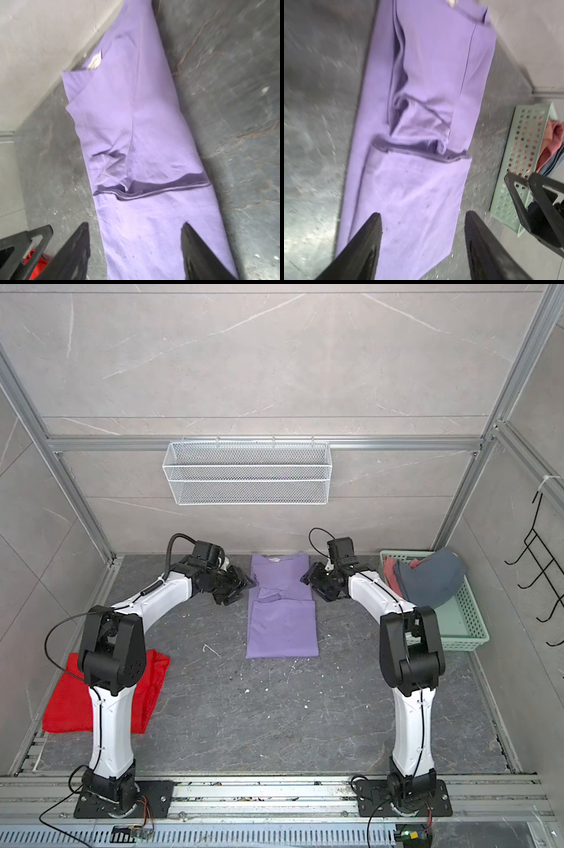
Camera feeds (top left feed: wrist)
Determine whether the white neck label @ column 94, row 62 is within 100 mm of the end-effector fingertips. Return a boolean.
false
